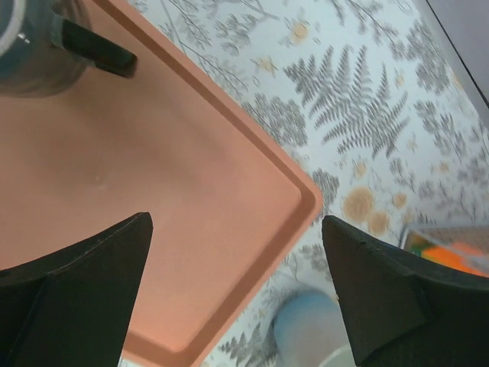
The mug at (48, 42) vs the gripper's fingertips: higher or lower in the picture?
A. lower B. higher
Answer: B
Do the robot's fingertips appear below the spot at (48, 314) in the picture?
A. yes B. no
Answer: B
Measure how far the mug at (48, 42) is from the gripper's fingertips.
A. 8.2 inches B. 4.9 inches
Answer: B
